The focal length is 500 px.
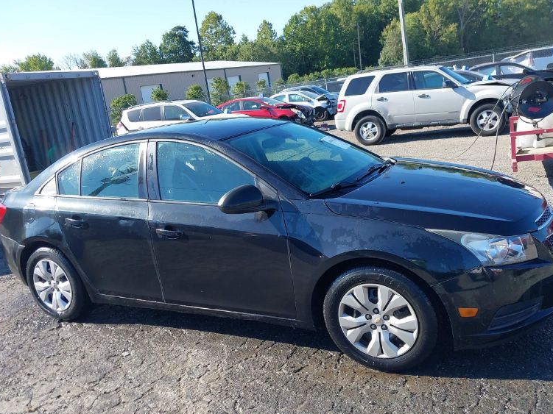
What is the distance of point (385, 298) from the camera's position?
3.08 metres

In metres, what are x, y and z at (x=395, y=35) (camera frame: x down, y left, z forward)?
(-23.15, -15.99, 67.57)

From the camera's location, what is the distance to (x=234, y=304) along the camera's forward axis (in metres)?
3.65

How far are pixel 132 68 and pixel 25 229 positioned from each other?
55.3 m

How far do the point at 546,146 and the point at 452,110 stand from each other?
498 centimetres

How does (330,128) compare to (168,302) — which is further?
(330,128)

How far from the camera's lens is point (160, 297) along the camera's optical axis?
13.0 feet

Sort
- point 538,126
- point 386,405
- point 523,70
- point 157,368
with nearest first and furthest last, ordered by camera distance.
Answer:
1. point 386,405
2. point 157,368
3. point 538,126
4. point 523,70

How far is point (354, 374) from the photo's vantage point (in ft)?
10.8

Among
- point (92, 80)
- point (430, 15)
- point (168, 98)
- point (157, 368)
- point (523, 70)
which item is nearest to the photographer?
point (157, 368)

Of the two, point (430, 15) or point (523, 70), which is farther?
point (430, 15)

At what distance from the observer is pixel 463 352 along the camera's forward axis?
3.37m

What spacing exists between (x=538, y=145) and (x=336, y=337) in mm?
5956

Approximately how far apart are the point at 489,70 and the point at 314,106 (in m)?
7.24

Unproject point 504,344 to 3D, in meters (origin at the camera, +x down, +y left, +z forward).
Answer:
(0.93, -1.53, 3.35)

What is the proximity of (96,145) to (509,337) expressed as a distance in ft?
11.7

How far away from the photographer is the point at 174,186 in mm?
3856

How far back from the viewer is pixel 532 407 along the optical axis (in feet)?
9.01

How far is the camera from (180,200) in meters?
3.79

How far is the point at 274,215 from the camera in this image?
3.39 meters

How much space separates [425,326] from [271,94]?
3686cm

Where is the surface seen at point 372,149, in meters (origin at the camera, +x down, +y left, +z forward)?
(-1.45, -2.43, 12.61)
